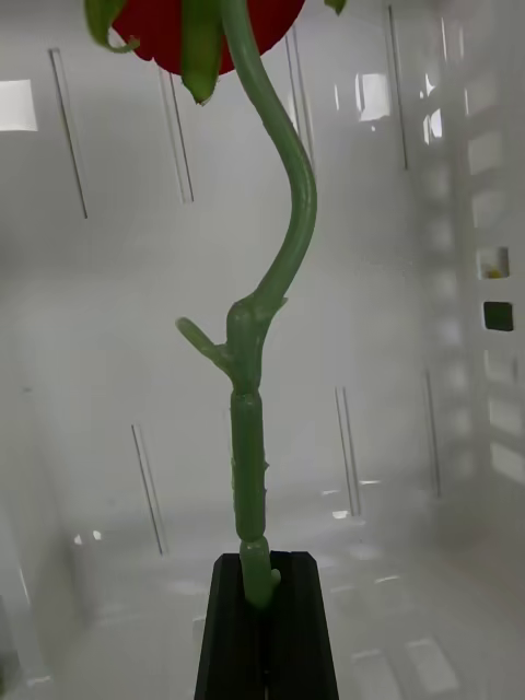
I'm trying to tell which is farther from the camera, the point at (334,516) or the point at (455,637).
Options: the point at (334,516) | the point at (455,637)

the point at (334,516)

How long would a straight line from the white box wall @ (108,275) to the point at (334,516) be?
Options: 7.3 inches | 3.1 inches | 4.8 inches

7.3 inches

Based on this photo, what's the distance between the point at (455,637) and the point at (505,471)?
Options: 2.3 inches | 1.6 inches | 3.4 inches

3.4 inches

Give me the range from the camera to the white box wall @ (108,275).
Options: 8.6 inches | 2.1 inches | 4.3 inches

8.6 inches

I need to know if the point at (333,89) is closer than 21 inches to the camera.
Options: Yes | No

Yes

Estimate depth: the point at (471,80).
Options: 1.0 inches | 2.1 inches | 4.2 inches | 8.6 inches

8.6 inches

Less than 6.8 inches between the lens and the point at (189,483)?
Options: No | Yes

No

What distance separates the point at (298,300) from the camera?
Options: 9.1 inches | 18.6 inches | 26.6 inches | 13.0 inches

9.1 inches

